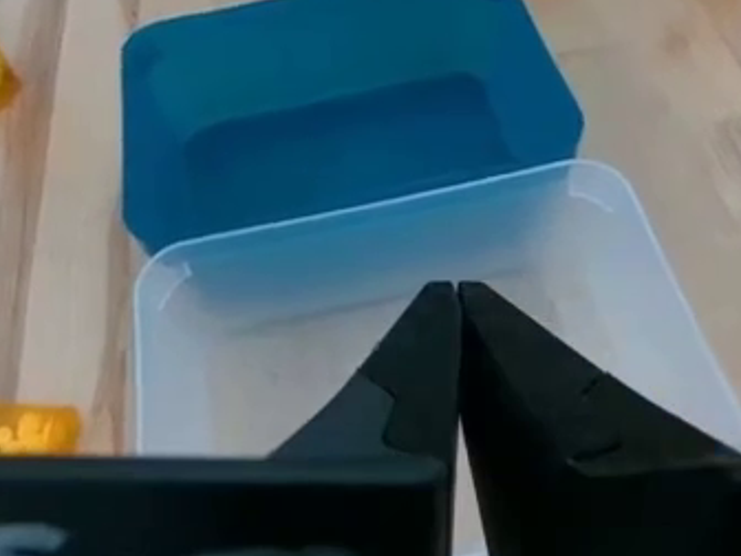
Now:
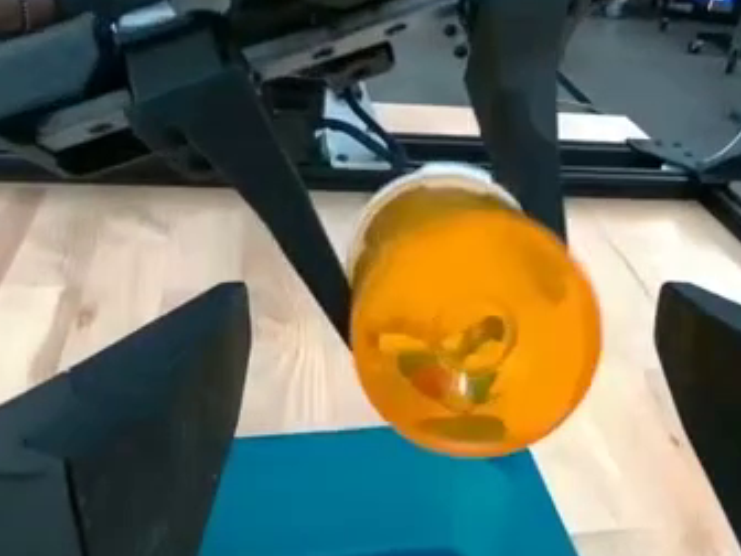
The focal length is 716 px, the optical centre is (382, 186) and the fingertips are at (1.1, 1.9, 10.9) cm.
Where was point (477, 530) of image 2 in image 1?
[480, 53]
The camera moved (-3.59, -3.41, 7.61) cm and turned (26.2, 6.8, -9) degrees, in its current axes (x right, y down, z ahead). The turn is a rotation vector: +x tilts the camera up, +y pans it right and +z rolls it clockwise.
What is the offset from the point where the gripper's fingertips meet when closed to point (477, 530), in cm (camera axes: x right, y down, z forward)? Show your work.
Same point in image 1: (480, 53)
Lens distortion: small
With the camera's turn undone = (480, 53) rotated by (-26.2, -6.8, 9) degrees = (388, 396)
Disparity in y = 396 − 530 = -134 px
Pixels from centre = 396 − 186 = 210 px
Depth = (focal length × move down − pixels from centre × move ahead) / disparity = (716 × (-3.41) − 210 × 7.61) / (-134) = (-2441.56 − 1598.1) / (-134) = -4039.66 / (-134) = 30.1 cm
Right of the camera = (x − centre x) × depth / focal length = (477 − 382) × 30.1 / 716 = 4.0 cm
Down from the camera = (y − centre y) × depth / focal length = (530 − 186) × 30.1 / 716 = 14.5 cm
Offset = (right, down, depth) − fingertips = (4.0, 14.5, 30.1) − (1.1, 1.9, 10.9) = (2.9, 12.6, 19.2) cm
Would closing now pinch that exact spot? no
